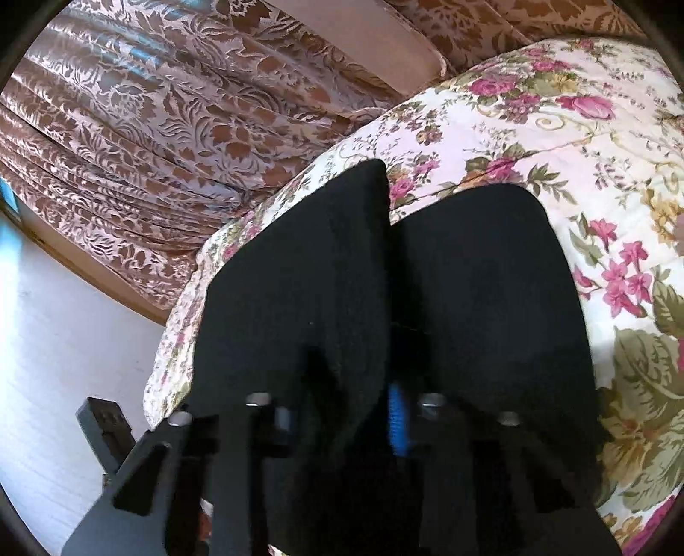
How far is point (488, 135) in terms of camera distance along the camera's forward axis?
7.52 inches

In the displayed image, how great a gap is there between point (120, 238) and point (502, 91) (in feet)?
3.585

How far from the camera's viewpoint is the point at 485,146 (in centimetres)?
18.8

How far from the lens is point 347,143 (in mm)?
393

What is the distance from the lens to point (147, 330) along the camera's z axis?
148.5 centimetres

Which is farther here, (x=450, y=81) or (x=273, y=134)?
(x=273, y=134)

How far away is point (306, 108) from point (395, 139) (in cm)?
22.4

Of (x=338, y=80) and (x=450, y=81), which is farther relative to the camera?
(x=338, y=80)

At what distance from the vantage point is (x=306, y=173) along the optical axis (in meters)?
0.458

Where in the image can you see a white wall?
(51, 342)

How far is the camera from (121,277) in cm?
73.1

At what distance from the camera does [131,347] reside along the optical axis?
1.340 metres

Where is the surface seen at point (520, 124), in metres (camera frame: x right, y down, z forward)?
(0.168, -0.153, 0.168)

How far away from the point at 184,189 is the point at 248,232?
0.217m

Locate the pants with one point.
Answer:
(483,290)

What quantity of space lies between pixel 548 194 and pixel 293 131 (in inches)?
18.27

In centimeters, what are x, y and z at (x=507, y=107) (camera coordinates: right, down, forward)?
(17.3, -18.8, 18.6)

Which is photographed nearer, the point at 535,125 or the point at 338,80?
the point at 535,125

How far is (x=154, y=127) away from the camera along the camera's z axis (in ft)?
1.204
